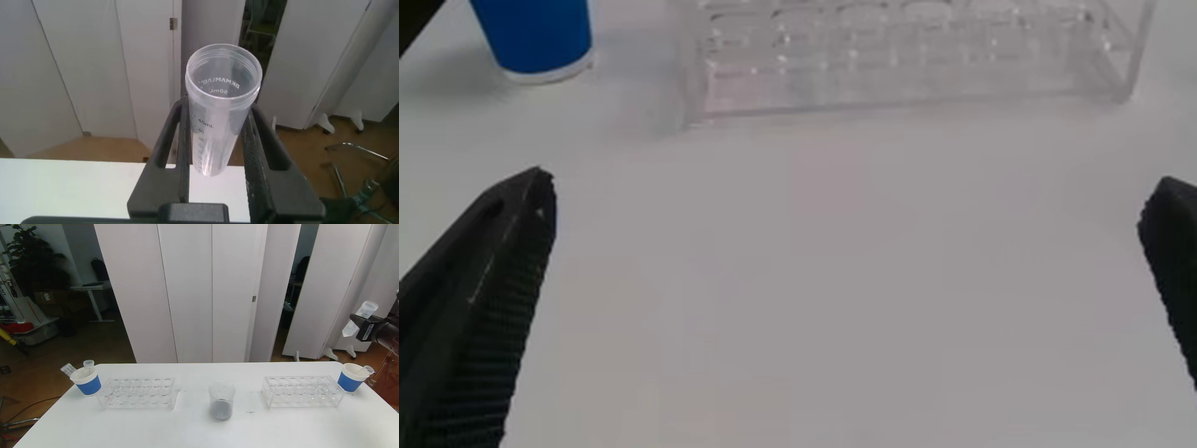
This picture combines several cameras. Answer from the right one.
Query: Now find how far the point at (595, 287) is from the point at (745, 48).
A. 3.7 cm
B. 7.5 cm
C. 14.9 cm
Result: C.
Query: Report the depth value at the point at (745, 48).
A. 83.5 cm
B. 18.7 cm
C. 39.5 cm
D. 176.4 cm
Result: C.
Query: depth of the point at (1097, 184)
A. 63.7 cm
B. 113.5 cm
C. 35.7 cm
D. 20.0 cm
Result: C.
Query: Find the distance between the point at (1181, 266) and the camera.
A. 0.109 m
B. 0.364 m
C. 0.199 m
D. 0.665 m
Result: A.
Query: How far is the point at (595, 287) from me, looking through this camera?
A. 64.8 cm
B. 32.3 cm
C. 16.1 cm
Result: B.
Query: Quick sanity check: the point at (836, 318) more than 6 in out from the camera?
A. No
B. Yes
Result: B.
